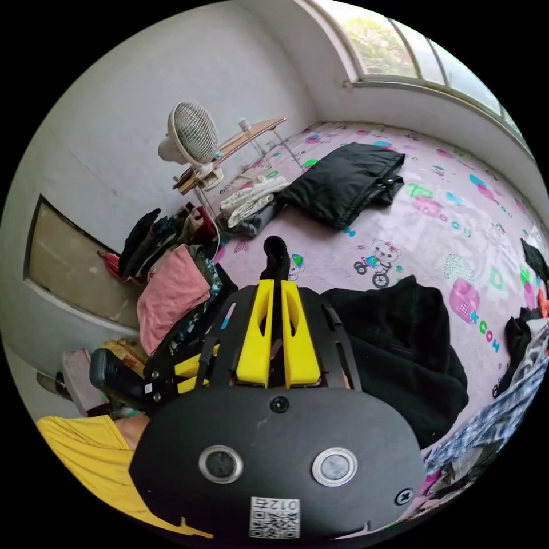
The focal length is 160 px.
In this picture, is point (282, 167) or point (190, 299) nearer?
point (190, 299)

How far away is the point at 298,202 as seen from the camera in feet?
2.101

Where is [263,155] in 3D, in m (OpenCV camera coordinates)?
(-0.121, -1.212, 1.300)

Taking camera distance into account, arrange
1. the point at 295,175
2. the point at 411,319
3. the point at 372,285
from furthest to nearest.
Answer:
the point at 295,175, the point at 372,285, the point at 411,319

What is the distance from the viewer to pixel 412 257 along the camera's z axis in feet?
1.314

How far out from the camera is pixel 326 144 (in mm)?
995

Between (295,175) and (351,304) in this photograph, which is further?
(295,175)

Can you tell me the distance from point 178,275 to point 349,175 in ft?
2.588

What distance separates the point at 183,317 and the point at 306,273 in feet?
1.498

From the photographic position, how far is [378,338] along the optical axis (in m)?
0.330

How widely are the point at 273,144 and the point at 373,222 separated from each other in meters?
1.479

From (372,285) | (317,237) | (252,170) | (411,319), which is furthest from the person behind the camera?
(252,170)

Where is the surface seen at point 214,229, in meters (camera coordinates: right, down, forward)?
(-0.368, -0.296, 0.901)

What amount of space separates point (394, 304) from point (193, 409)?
0.442 metres

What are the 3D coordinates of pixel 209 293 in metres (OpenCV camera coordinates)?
(-0.235, 0.051, 0.539)

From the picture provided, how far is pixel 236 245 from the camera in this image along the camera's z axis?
81.2 cm

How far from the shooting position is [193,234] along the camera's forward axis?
2.868ft

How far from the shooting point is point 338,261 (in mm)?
520

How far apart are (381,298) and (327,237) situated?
32.3 cm

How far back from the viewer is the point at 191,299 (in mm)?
463

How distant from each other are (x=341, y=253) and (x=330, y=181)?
0.309m

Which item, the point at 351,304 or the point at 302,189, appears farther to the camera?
the point at 302,189

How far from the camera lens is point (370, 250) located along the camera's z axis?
0.480 metres
